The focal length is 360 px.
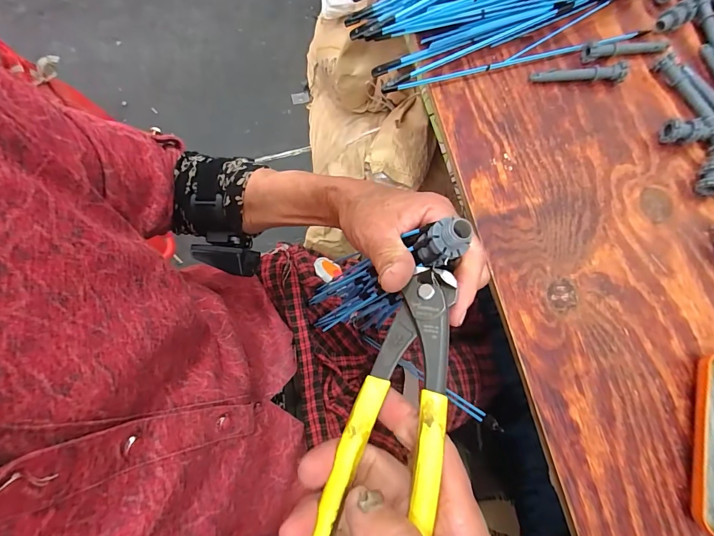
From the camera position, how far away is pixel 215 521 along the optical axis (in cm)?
24.6

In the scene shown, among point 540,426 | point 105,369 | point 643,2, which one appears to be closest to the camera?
point 105,369

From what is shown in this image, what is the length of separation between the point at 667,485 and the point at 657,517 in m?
0.027

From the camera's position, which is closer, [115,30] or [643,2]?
[643,2]

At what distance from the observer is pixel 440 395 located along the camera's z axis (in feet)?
0.613

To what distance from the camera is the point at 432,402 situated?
185mm

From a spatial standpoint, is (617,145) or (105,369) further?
(617,145)

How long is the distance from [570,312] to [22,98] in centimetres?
43.9

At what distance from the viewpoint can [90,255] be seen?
0.683 feet

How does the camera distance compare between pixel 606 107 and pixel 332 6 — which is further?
pixel 332 6

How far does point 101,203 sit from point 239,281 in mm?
248

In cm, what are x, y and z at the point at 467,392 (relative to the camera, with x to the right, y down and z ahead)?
(16.1, 18.2, 53.2)

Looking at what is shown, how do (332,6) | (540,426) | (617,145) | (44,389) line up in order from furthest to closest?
(332,6), (617,145), (540,426), (44,389)

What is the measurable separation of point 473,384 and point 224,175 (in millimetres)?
441

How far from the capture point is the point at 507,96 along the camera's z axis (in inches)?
15.87

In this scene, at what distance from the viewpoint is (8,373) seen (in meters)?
0.149

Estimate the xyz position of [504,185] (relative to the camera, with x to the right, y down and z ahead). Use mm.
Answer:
(153, -86, 378)

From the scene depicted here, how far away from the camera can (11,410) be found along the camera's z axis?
145mm

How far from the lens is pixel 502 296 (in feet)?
1.140

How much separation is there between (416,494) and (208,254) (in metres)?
0.297

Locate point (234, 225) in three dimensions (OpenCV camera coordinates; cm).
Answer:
(-12.0, -4.1, 35.7)

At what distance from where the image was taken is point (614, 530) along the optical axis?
0.995ft

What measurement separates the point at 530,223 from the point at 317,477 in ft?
1.008
